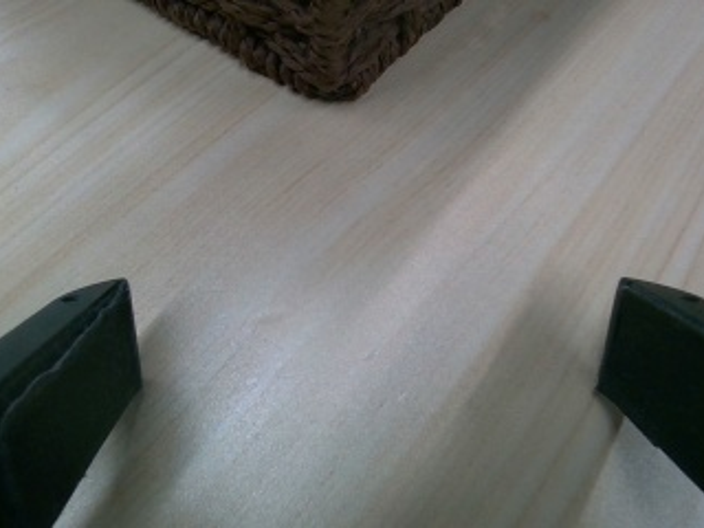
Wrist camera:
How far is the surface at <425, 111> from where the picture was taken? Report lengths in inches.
Its depth is about 5.4 in.
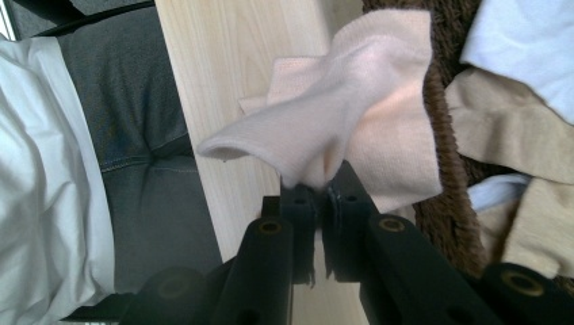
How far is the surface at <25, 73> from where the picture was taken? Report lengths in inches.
Its depth is about 12.8 in.
